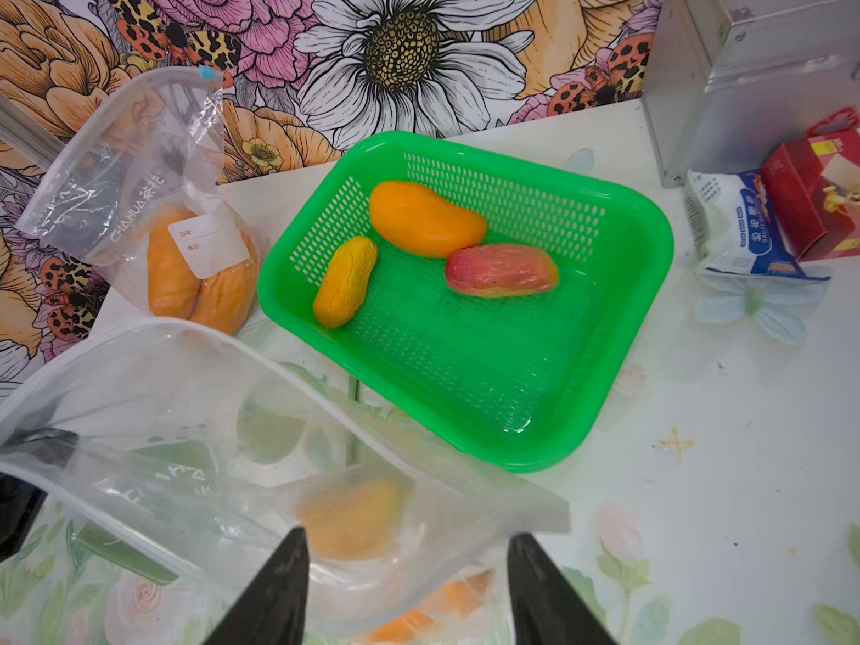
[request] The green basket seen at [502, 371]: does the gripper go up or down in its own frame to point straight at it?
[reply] In the gripper's own frame, the vertical direction toward the green basket seen at [502, 371] is down.
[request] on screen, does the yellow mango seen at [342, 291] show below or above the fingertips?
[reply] In the image, the yellow mango seen at [342, 291] is above the fingertips.
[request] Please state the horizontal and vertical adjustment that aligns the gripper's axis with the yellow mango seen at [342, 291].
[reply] The alignment correction needed for the yellow mango seen at [342, 291] in gripper coordinates is 83 mm to the left and 73 mm down.
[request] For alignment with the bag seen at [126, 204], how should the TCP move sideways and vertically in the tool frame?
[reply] Jog 283 mm to the left and 29 mm up.
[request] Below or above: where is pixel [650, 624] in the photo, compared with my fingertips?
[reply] Pixel [650, 624] appears below the fingertips in the photo.
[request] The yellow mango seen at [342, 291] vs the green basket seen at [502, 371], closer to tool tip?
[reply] The green basket.
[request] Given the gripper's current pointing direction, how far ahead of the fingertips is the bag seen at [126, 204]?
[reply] About 316 mm along the axis.
